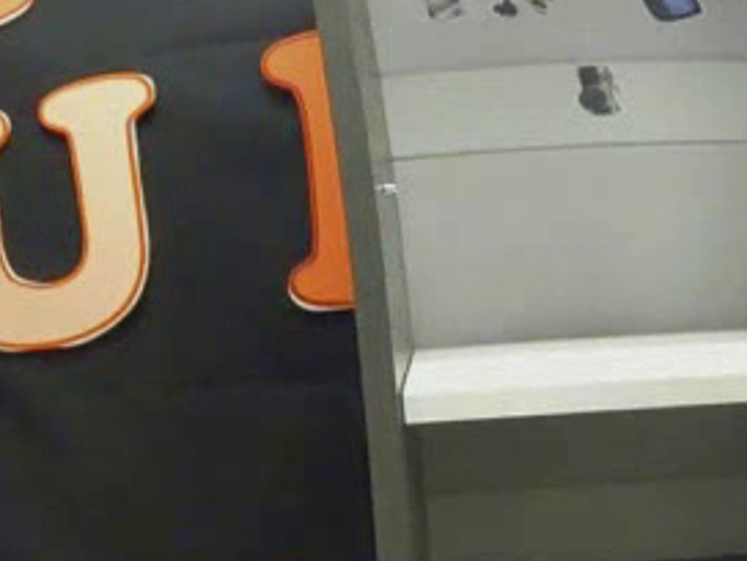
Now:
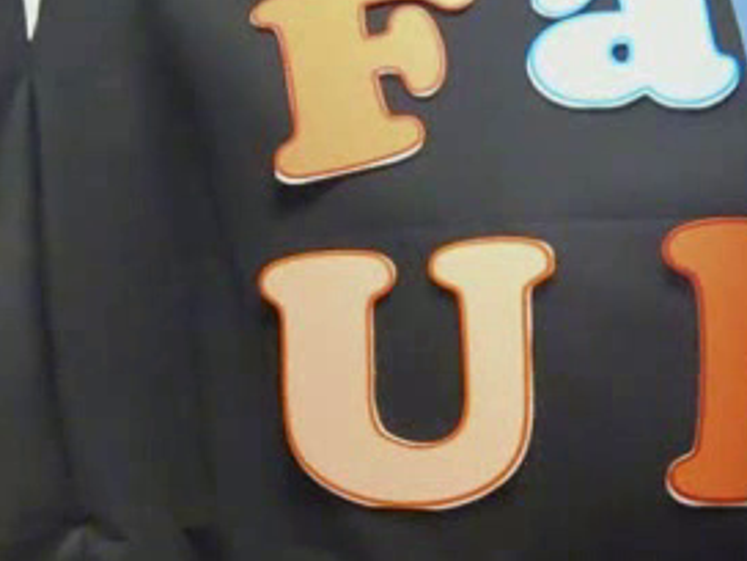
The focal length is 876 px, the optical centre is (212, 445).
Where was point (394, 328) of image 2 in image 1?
[12, 177]
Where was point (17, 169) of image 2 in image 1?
out of view
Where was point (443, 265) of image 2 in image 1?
[51, 110]
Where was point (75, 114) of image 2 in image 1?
out of view
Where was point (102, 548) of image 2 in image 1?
out of view
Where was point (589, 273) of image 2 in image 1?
[192, 99]
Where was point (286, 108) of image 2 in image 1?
out of view
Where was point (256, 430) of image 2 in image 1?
out of view
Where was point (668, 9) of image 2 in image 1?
out of view
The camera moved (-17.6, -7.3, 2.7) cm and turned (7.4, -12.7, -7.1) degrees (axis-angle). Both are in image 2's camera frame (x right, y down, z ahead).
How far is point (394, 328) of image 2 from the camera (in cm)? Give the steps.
Match in image 1: (12, 177)
Lens distortion: too large to triangulate
Depth by eye ≈ 93.2 cm
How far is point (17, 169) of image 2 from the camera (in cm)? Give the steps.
Match in image 1: out of view, so can't triangulate
Depth by eye ≈ 107.8 cm
